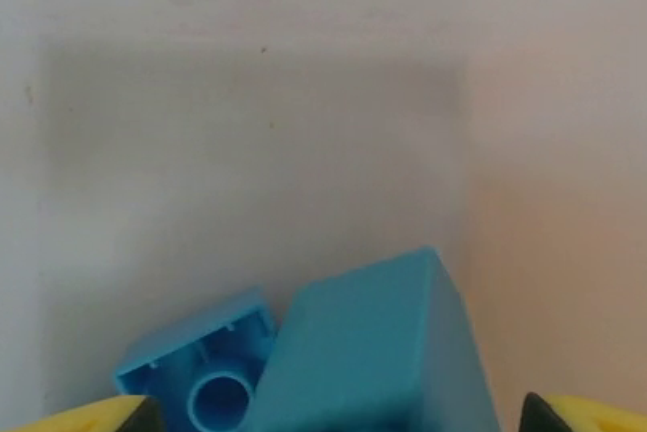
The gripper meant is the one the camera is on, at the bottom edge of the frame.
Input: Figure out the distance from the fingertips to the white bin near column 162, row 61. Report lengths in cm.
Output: 9.0cm
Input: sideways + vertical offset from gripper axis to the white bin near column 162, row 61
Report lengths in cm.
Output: left: 4.0cm, up: 3.7cm
